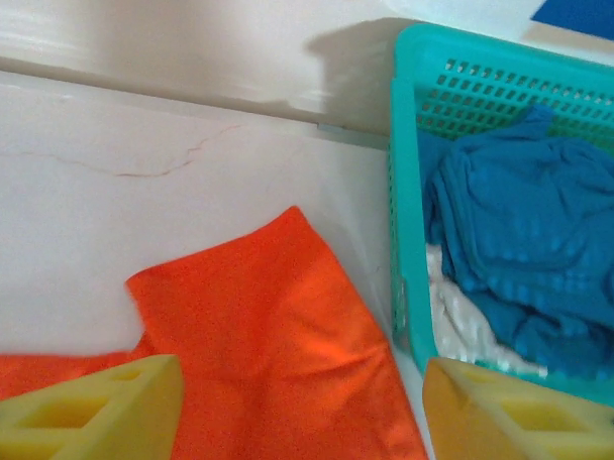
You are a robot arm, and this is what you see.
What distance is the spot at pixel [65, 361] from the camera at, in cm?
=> Around 24.3 centimeters
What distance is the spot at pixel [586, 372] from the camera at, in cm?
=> Around 26.6 centimeters
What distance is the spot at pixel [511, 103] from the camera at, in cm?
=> Around 33.4 centimeters
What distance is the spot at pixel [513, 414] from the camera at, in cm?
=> Around 7.2 centimeters
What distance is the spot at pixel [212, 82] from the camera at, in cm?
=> Around 34.8 centimeters
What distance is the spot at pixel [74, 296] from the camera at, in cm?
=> Around 26.3 centimeters
